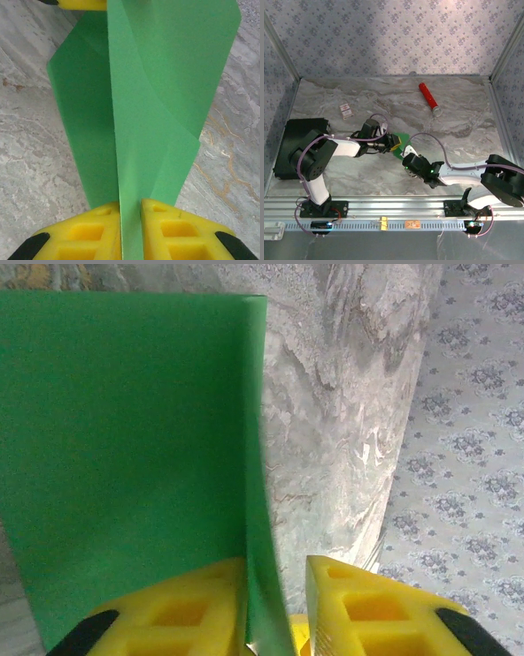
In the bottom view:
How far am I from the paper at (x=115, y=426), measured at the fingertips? Roughly 2 inches.
